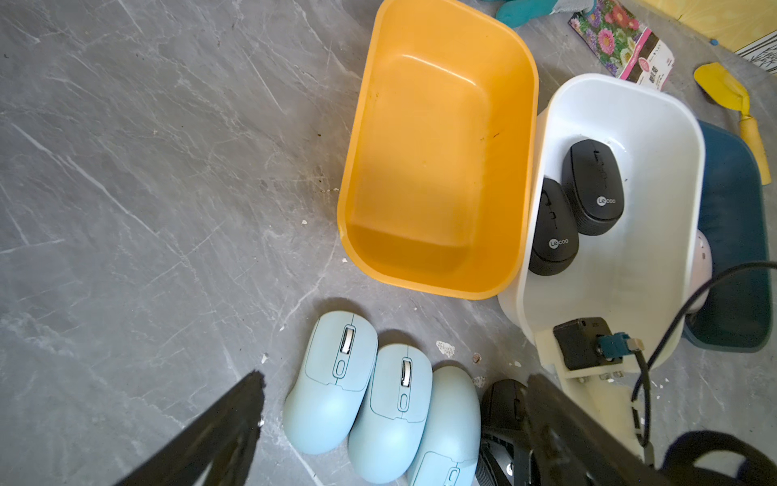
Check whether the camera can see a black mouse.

Yep

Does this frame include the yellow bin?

Yep

